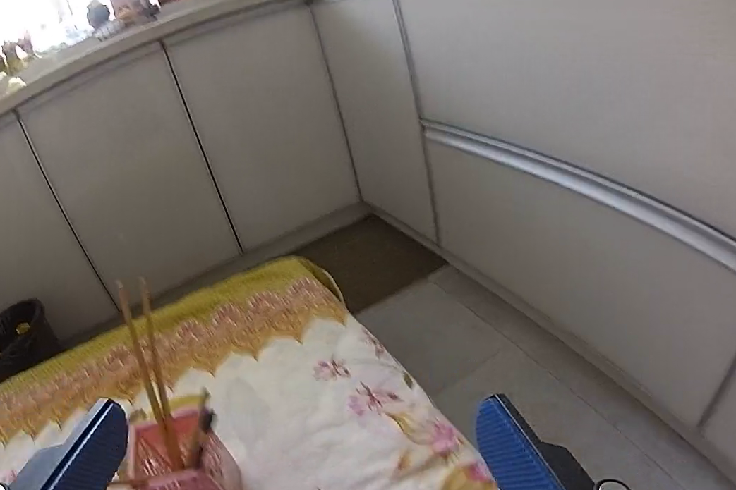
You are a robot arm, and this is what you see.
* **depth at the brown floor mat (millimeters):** 1227
